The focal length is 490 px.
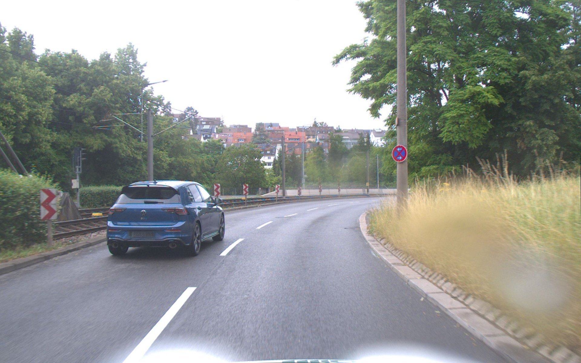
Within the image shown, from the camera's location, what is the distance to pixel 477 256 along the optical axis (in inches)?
254

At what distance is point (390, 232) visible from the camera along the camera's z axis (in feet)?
36.6

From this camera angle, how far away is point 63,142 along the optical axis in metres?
42.5

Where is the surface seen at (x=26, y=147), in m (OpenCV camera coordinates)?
(-20.39, -2.23, 37.08)

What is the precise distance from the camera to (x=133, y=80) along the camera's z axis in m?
49.1

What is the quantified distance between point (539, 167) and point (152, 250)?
18.6 m

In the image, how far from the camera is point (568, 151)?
23797 mm

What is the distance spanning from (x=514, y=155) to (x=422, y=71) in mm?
6157

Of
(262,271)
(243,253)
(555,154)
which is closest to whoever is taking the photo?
(262,271)

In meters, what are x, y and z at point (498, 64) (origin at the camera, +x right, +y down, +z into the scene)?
(9.15, -4.89, 21.98)

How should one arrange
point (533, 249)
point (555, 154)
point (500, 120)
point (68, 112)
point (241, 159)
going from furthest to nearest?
point (241, 159), point (68, 112), point (500, 120), point (555, 154), point (533, 249)

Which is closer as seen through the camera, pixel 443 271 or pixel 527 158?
pixel 443 271

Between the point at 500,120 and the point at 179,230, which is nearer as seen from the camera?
the point at 179,230

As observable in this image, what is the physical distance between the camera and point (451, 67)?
74.7ft

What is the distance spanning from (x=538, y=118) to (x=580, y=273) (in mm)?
20964

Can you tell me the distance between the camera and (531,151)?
22.5 metres

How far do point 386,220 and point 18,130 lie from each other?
1197 inches

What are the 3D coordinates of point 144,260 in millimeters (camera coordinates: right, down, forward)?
(-2798, 1449, 9057)

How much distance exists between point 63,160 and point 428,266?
41335 millimetres

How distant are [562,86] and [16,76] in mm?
35635

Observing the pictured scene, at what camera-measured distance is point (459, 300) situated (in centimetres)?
603

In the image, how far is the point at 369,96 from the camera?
2607cm
